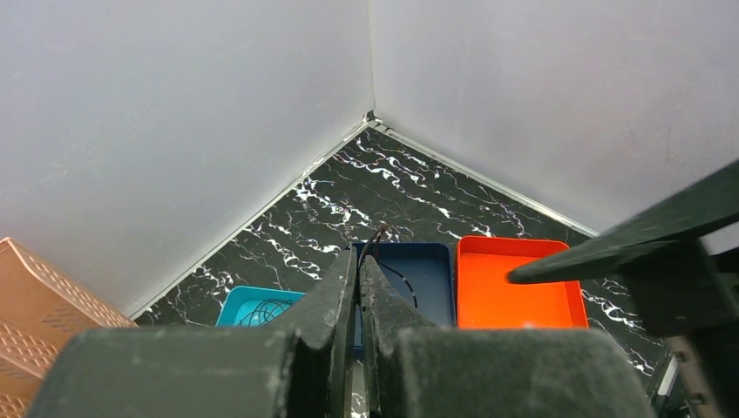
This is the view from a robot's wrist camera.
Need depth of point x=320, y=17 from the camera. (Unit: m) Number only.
0.705
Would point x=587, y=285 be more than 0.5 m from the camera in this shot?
yes
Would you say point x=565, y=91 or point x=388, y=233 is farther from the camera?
point x=388, y=233
